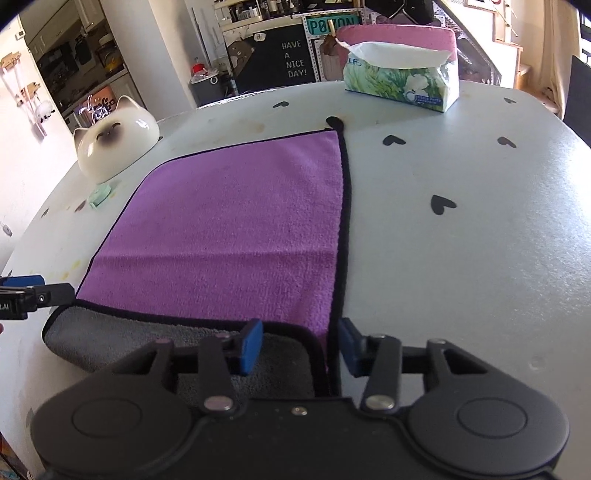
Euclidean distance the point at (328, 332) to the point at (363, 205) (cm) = 11.6
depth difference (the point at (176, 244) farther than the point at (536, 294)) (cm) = 9.5
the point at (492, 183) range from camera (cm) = 21.5
